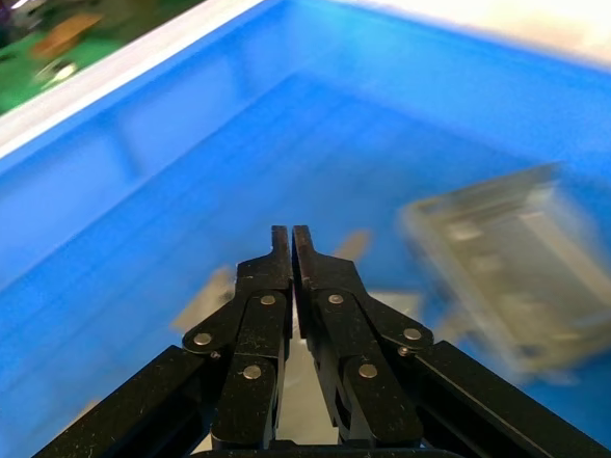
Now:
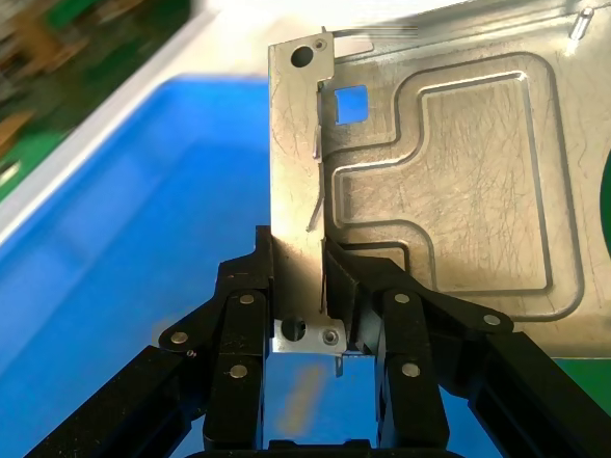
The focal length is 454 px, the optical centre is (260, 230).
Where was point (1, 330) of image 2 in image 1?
[34, 224]
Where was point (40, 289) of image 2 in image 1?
[88, 188]
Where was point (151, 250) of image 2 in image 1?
[224, 180]
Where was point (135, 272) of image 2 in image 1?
[201, 200]
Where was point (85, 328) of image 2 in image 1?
[130, 249]
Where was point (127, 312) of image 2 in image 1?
[183, 243]
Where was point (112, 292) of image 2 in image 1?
[170, 215]
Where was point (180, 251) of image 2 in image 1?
[259, 190]
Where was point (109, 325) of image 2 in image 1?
[159, 253]
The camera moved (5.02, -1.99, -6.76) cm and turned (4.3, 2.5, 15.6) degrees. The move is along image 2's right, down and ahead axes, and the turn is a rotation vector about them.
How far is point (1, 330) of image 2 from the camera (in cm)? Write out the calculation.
Same point in image 1: (34, 224)
Lens distortion: small
With the camera's turn undone = (34, 224) rotated by (-4.3, -2.5, -15.6) degrees = (19, 324)
Shift in x = 19 - 1 = 18 px
Pixels from centre = 19 - 260 = -241 px
Depth = (focal length × move right - pixels from centre × move ahead) / shift = (454 × 5.02 - (-241) × (-6.76)) / 18 = (2279.08 - 1629.16) / 18 = 649.92 / 18 = 36.1 cm
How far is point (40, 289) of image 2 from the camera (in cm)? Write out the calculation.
Same point in image 1: (88, 188)
Lens distortion: small
With the camera's turn undone = (88, 188) rotated by (-4.3, -2.5, -15.6) degrees = (65, 273)
Shift in x = 65 - 40 = 25 px
Pixels from centre = 65 - 260 = -195 px
Depth = (focal length × move right - pixels from centre × move ahead) / shift = (454 × 5.02 - (-195) × (-6.76)) / 25 = (2279.08 - 1318.2) / 25 = 960.88 / 25 = 38.4 cm
